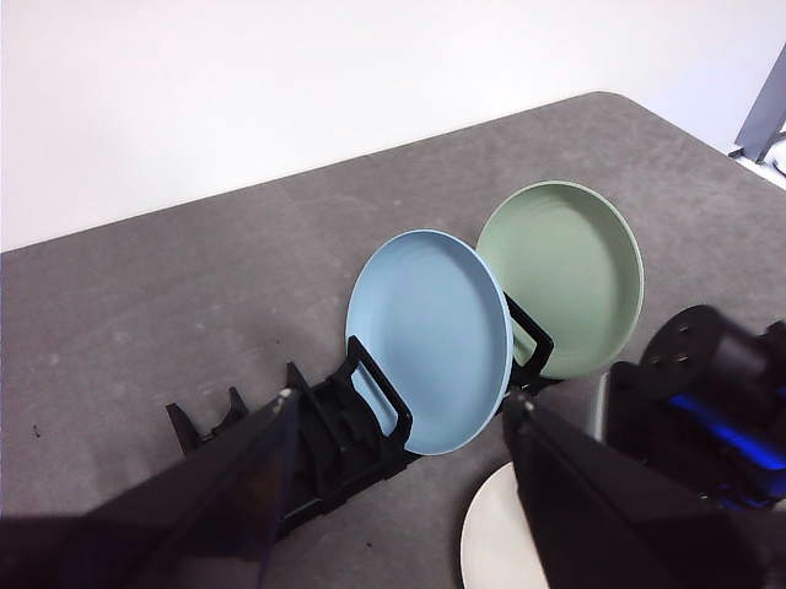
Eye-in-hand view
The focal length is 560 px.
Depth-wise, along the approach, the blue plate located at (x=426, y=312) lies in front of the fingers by 38.2 cm.
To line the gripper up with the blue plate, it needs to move 2.3 cm to the right.
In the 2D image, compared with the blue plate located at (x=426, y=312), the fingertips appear lower.
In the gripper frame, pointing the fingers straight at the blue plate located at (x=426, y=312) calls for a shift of 2.3 cm to the right and 13.1 cm down.
